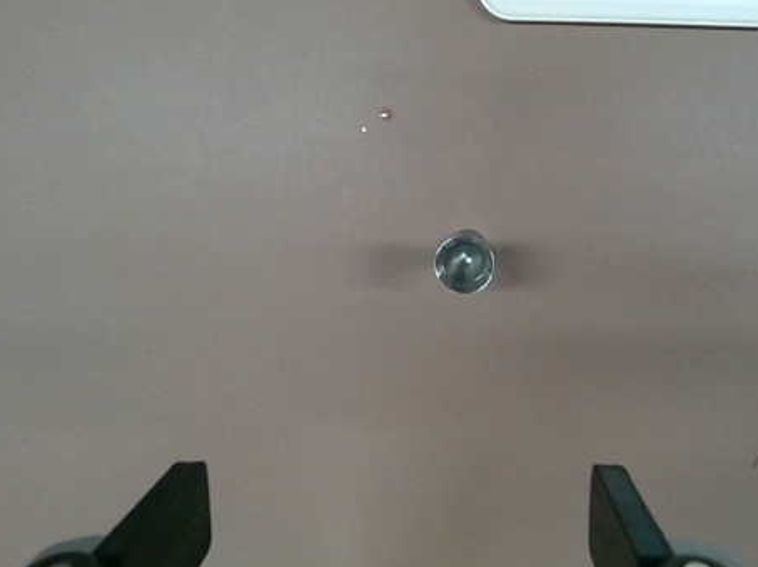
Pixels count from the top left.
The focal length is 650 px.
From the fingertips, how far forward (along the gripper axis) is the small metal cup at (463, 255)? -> 35.9 centimetres
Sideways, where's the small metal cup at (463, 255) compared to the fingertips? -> right 2.7 centimetres
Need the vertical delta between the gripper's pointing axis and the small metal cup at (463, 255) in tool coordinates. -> up 3.3 centimetres
